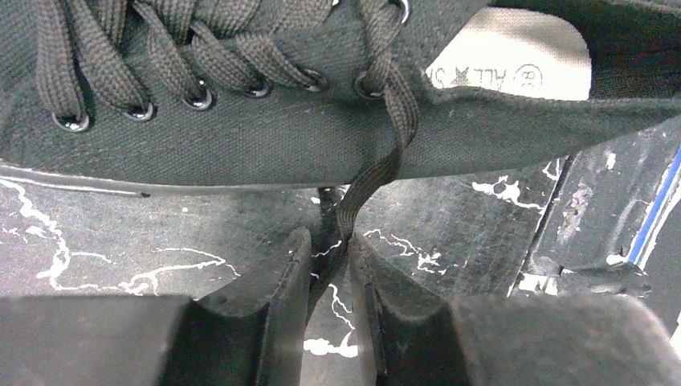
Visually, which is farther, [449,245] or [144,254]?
[449,245]

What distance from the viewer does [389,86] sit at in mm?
82

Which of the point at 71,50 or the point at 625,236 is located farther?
the point at 625,236

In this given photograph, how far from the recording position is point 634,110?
96 millimetres

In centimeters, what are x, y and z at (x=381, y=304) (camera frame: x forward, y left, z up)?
(7.3, -1.0, -2.3)

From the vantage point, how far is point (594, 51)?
12.9cm

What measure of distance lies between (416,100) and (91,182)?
0.098 m

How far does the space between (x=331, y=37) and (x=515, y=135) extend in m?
0.067

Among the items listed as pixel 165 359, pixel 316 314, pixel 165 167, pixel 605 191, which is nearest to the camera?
pixel 165 359

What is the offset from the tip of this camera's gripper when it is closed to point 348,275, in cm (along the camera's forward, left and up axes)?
(0.9, -0.9, -1.8)

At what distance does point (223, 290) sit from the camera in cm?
8.4

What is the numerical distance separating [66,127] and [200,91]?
0.123 ft

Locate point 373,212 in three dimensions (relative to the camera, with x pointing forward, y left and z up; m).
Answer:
(0.155, -0.018, -0.007)

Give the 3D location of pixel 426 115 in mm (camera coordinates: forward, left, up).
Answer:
(99, -26, 23)

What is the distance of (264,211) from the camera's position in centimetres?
14.4

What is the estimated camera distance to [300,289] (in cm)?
12.6

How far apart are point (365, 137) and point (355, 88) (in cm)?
2.3

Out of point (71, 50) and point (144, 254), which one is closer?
point (71, 50)

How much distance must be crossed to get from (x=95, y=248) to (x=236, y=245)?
5.3 centimetres

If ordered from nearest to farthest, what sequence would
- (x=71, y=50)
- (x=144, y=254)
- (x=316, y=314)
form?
(x=71, y=50), (x=144, y=254), (x=316, y=314)

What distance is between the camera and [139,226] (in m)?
0.136

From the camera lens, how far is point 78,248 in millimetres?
133

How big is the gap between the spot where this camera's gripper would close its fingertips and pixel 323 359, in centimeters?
6.2

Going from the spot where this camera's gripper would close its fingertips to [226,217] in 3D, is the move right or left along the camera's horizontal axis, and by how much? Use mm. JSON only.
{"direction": "left", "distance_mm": 42}

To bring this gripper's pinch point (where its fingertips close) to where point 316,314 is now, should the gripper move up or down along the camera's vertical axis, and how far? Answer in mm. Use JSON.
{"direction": "down", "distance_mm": 37}

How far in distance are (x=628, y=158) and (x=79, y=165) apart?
0.242 m

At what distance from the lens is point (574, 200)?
17.8 centimetres
